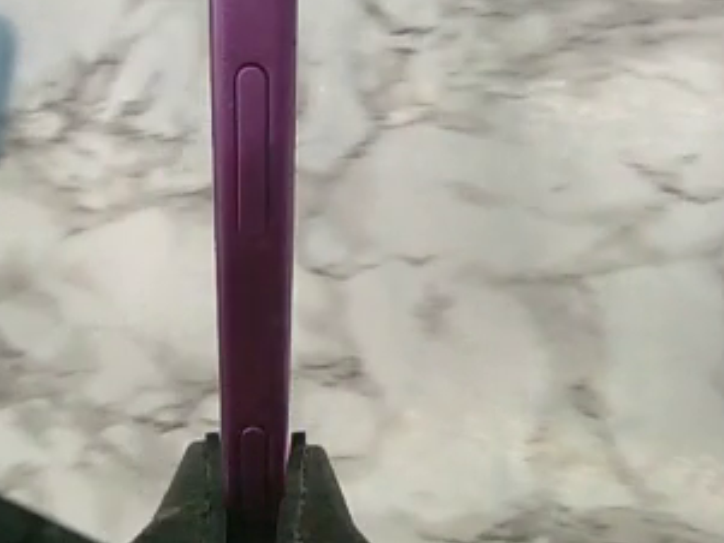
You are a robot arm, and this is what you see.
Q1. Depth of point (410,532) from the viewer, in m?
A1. Approximately 0.33 m.

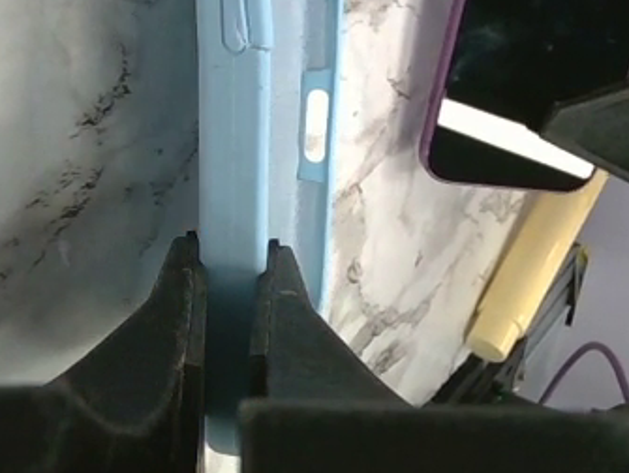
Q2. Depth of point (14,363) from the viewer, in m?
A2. Approximately 0.14 m.

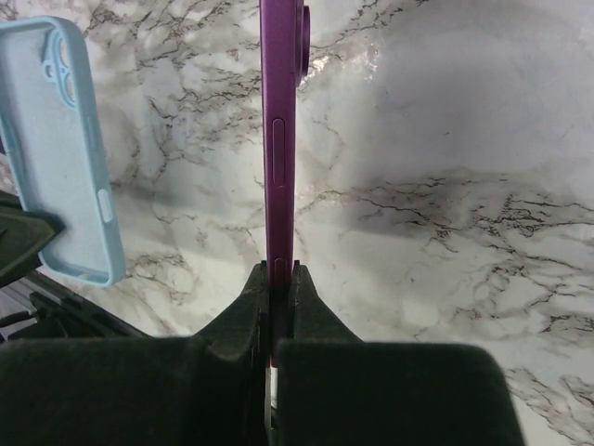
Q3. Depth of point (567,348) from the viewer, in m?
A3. Approximately 0.17 m.

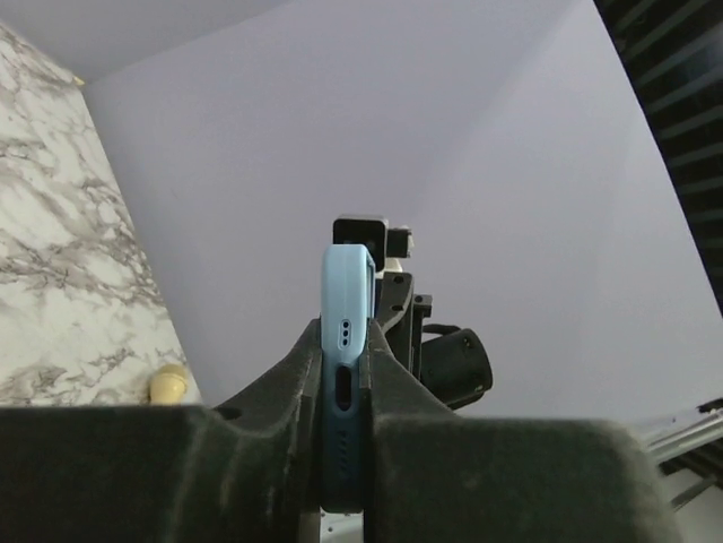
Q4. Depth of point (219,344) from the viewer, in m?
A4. Approximately 0.82 m.

